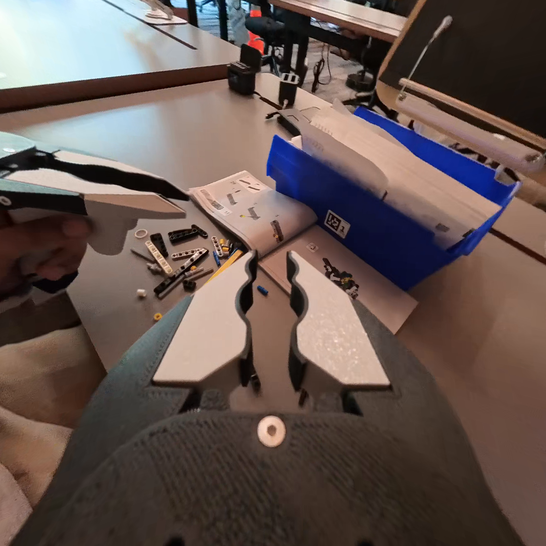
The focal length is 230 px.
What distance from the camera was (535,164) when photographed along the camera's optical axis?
10.91 inches

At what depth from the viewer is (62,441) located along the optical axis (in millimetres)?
225

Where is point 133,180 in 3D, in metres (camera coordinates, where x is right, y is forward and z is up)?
(-0.118, 0.193, 0.078)

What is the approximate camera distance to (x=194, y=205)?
37.3 cm

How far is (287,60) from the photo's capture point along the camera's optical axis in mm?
2195

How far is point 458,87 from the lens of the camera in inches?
12.37

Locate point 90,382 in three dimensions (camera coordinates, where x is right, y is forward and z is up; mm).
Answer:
(-214, 269, -129)

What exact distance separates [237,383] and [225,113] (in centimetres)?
67.4

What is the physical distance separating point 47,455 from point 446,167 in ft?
2.010

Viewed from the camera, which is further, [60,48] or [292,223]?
[60,48]

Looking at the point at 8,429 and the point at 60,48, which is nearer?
the point at 8,429

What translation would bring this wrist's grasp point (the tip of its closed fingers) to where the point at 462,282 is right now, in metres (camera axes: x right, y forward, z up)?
(0.282, 0.187, -0.029)

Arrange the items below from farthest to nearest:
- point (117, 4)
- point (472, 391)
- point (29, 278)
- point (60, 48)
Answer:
point (117, 4)
point (60, 48)
point (472, 391)
point (29, 278)

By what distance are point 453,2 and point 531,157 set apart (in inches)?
9.31

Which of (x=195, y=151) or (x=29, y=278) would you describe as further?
(x=195, y=151)

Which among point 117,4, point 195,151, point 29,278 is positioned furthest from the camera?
point 117,4

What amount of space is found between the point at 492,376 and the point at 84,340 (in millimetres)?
500

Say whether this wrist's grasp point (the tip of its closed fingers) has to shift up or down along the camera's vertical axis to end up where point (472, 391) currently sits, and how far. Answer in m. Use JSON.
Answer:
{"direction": "down", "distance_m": 0.144}

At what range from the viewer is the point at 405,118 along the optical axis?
84.54 inches

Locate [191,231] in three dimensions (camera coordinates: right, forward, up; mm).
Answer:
(-117, 330, 60)

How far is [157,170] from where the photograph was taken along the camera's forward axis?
415 mm

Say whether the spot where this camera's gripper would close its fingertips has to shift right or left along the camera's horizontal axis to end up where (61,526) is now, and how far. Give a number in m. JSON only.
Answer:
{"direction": "left", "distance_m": 0.036}

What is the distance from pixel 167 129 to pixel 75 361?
475 mm

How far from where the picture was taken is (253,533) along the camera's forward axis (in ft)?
0.123

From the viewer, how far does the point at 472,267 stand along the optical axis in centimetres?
35.9

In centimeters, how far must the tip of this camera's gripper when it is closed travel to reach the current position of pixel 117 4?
158.1

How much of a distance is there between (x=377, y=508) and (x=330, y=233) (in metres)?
0.345
